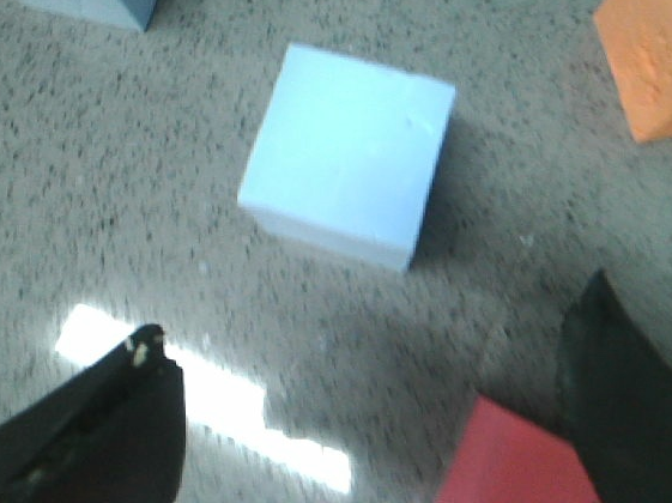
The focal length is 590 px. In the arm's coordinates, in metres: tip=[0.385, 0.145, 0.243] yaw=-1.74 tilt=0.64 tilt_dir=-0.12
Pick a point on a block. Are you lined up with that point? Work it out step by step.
Block: pixel (340, 168)
Where the gripper would land if it went straight down: (381, 368)
Gap right in the image ≈ -0.010 m
Gap up in the image ≈ 0.065 m
Image right, in the arm's axes = (cos(yaw), sin(yaw)) = (cos(-1.74), sin(-1.74)) = (-0.168, -0.986)
Image up, in the arm's axes = (-sin(yaw), cos(yaw)) = (0.986, -0.168)
Move = gap right × image right + gap up × image up = -0.010 × (-0.168, -0.986) + 0.065 × (0.986, -0.168) = (0.066, -0.001) m
New position = tip + move = (0.385, 0.145) + (0.066, -0.001) = (0.451, 0.144) m
Length of the move = √(0.066² + (-0.001)²) = 0.066 m
Lined up (within 0.02 m)? 0.066 ≥ 0.02, so no
